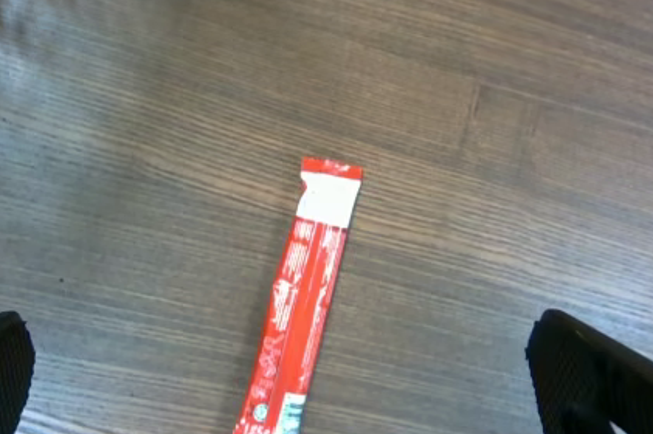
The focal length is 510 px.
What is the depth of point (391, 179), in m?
0.267
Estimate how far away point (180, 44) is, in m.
0.259
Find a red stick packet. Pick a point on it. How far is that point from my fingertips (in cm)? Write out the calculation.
Where the fingertips would meet: pixel (278, 339), depth ≈ 9.5 cm
Red stick packet: pixel (270, 416), depth ≈ 23.8 cm
Forward = object depth − fingertip depth = 23.8 − 9.5 = 14.3 cm
Right of the fingertips ≈ -0.5 cm
Down from the fingertips ≈ 8.8 cm
Distance = √(forward² + right² + down²) = √(14.3² + (-0.5)² + 8.8²) = 16.8 cm
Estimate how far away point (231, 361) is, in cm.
24.8
